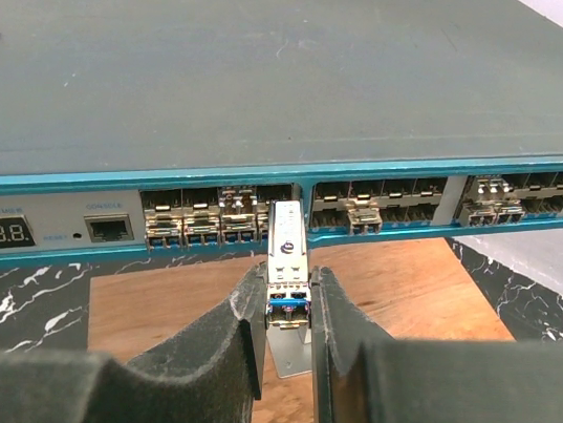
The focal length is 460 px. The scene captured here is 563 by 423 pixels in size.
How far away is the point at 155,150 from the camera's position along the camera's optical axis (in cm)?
17.6

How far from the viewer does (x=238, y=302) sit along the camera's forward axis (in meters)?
0.11

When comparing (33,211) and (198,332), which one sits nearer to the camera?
(198,332)

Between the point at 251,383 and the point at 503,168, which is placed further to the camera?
the point at 503,168

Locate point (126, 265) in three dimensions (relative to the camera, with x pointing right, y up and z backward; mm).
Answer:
(-179, -62, -539)

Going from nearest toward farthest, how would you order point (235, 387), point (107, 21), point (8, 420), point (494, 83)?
point (8, 420) → point (235, 387) → point (494, 83) → point (107, 21)

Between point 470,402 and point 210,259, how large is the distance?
537mm

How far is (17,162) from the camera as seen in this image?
16.7 cm

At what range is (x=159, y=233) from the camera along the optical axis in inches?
6.91

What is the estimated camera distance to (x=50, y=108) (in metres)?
0.20

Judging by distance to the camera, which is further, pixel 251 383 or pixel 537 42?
pixel 537 42

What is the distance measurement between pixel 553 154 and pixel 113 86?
199 mm

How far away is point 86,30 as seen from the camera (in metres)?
0.26

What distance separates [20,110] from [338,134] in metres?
0.13

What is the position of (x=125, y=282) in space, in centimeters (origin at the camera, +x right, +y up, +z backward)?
(-16.9, -7.8, -50.5)

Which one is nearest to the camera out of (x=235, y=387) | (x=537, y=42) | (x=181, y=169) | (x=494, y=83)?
(x=235, y=387)

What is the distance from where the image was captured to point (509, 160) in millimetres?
184

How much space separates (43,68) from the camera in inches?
8.87

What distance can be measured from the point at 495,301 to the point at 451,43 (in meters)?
0.37

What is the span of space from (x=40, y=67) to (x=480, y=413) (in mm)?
249

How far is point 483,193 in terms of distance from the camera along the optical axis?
0.19 meters

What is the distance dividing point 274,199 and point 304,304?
5.9 centimetres

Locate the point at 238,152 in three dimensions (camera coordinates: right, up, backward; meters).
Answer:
(-0.016, 0.022, -0.177)
